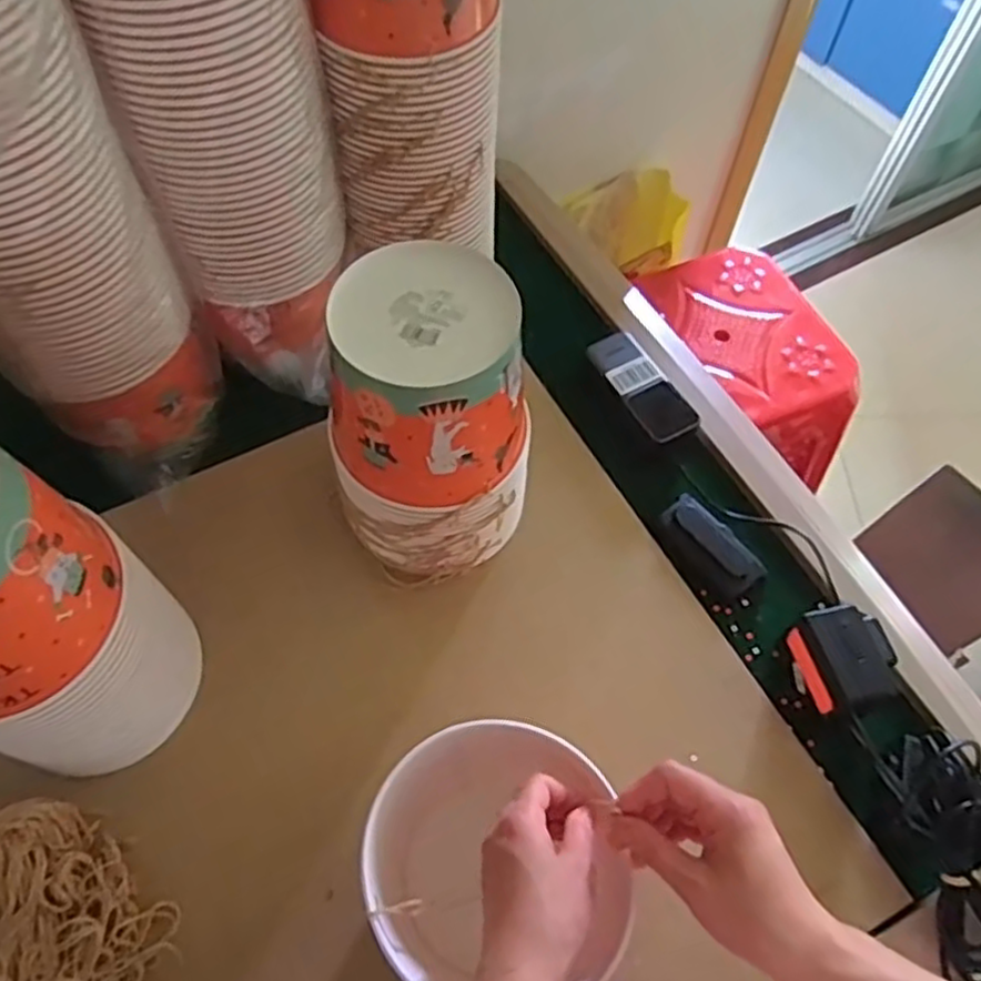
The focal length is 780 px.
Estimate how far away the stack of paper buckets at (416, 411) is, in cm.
61.3
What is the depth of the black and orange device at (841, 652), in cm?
60.9
